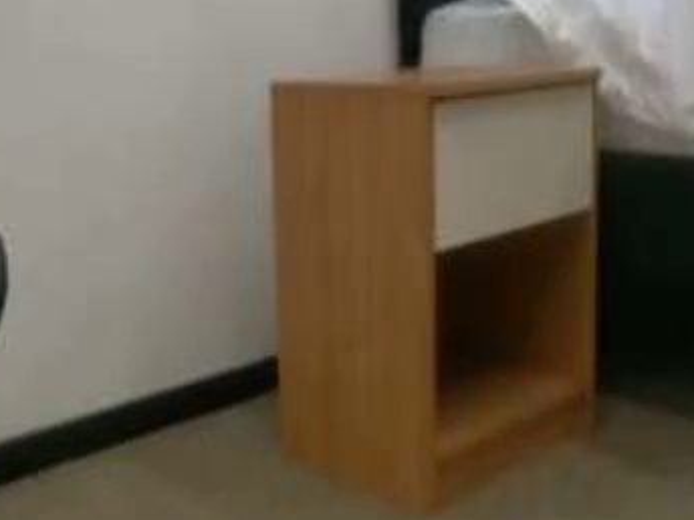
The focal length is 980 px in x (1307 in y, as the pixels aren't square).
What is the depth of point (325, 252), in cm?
137.0
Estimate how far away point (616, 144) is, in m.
1.512
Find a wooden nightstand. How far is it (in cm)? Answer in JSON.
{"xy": [432, 188], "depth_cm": 122.3}
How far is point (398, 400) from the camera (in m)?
1.298
